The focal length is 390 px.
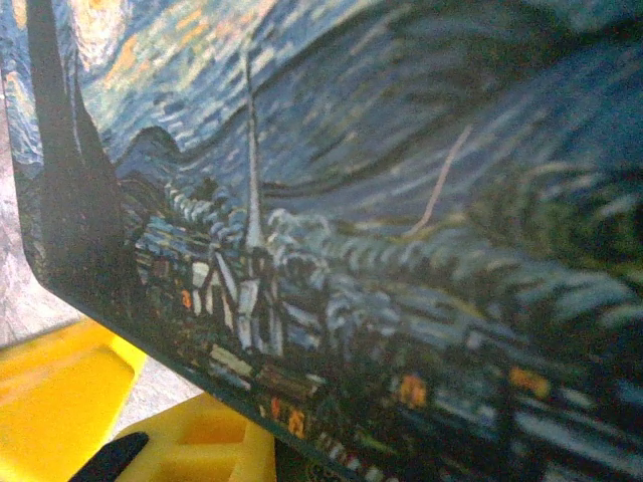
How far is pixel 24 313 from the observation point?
414 millimetres

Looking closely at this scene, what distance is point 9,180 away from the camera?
0.391 meters

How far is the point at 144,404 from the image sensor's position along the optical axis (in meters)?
0.253

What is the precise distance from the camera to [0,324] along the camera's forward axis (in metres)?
0.494

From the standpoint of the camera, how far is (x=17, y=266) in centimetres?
40.7

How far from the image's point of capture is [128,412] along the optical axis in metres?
0.273

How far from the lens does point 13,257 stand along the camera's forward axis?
0.412 metres
